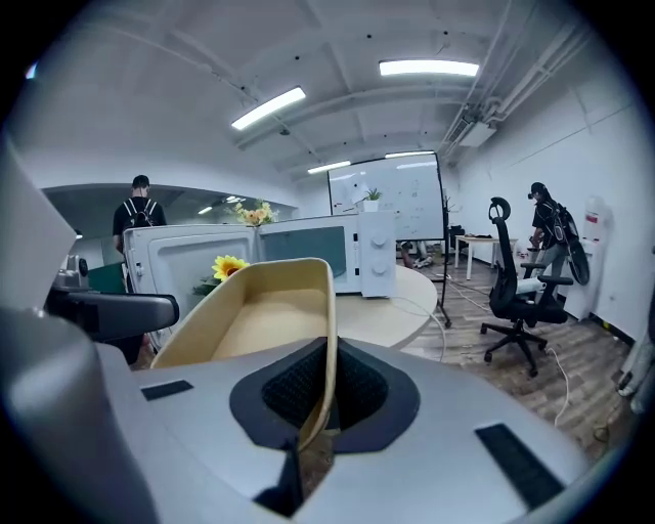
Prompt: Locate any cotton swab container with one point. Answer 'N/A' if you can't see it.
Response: N/A

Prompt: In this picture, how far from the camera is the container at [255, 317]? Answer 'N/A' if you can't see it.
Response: 0.15 metres.

